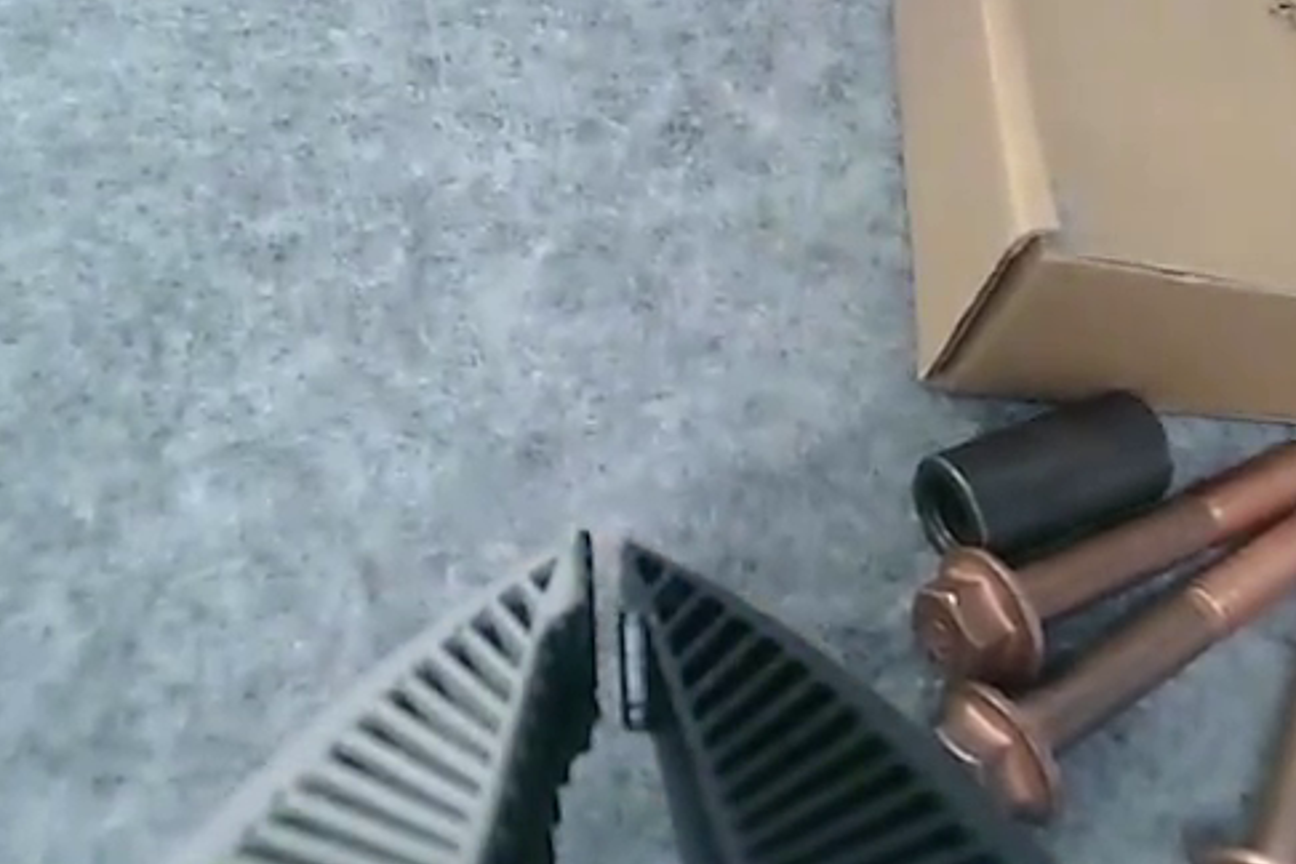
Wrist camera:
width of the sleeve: 19 mm
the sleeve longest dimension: 39 mm
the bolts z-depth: 169 mm
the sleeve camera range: 171 mm
